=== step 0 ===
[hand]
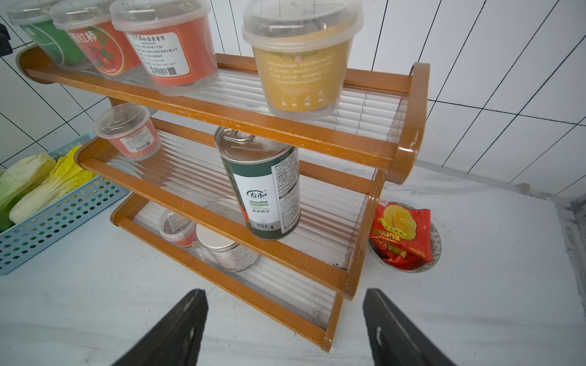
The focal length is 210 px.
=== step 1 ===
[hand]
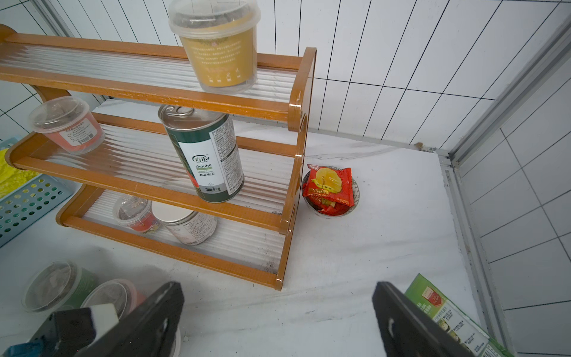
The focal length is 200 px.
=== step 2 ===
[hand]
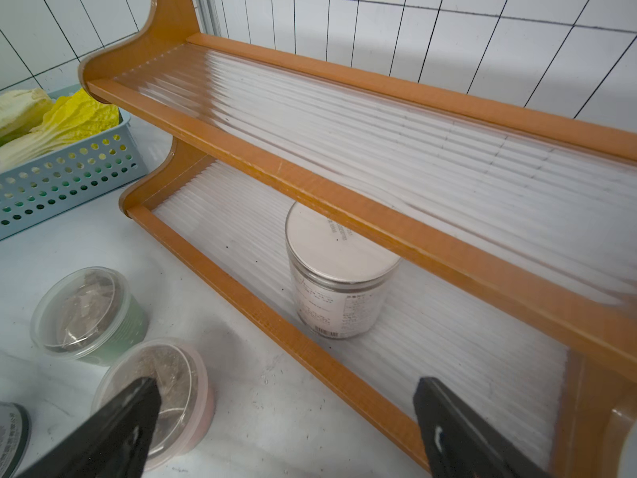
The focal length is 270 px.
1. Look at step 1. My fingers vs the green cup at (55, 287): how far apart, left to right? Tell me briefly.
361 mm left or so.
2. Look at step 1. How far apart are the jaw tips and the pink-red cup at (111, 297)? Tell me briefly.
My estimate: 359 mm.
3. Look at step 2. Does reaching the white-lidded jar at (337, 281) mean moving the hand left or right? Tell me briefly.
Right, I think.
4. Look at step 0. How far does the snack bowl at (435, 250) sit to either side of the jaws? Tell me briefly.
Best guess: 240 mm right.
